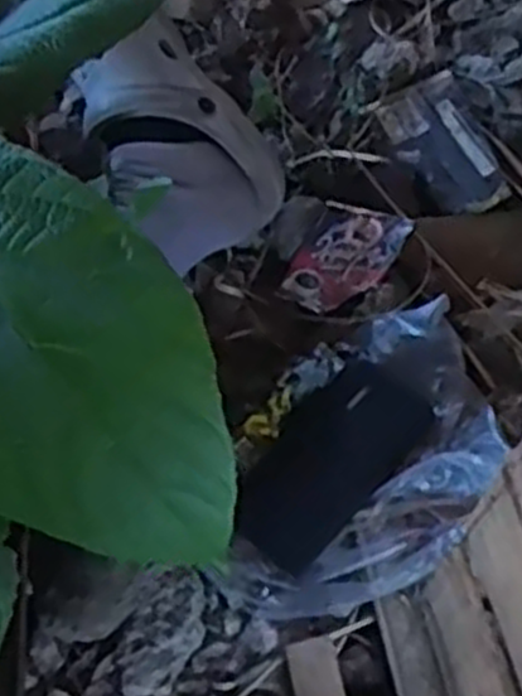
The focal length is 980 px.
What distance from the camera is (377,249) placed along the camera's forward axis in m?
0.796

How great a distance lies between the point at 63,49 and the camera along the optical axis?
0.437 meters

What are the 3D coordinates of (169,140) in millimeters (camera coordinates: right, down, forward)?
(-71, -161, 749)

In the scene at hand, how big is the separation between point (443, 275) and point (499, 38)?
0.300m

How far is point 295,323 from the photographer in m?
0.789

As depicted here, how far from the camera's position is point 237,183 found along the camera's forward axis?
2.510 ft

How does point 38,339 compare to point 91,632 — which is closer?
point 38,339

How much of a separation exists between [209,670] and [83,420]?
13.77 inches

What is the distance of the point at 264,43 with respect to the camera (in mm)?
918

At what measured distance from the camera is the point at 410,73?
89.5cm

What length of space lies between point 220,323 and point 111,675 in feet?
0.900

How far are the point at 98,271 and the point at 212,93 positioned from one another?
1.372ft

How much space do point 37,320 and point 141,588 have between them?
0.344 metres

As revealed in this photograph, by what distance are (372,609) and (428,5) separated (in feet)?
1.927

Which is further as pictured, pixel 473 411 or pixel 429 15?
pixel 429 15

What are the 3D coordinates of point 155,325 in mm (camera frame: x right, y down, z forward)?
(-40, -9, 376)

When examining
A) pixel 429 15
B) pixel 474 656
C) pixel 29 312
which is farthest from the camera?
pixel 429 15

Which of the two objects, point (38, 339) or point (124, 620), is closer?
point (38, 339)

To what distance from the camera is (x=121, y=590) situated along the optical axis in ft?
2.102

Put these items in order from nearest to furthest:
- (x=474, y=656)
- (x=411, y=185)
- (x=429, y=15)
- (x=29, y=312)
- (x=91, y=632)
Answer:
(x=29, y=312)
(x=474, y=656)
(x=91, y=632)
(x=411, y=185)
(x=429, y=15)

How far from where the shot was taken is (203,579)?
69.3 cm

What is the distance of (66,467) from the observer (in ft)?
1.275

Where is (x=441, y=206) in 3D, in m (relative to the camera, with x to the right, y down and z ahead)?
(0.158, -0.125, 0.858)
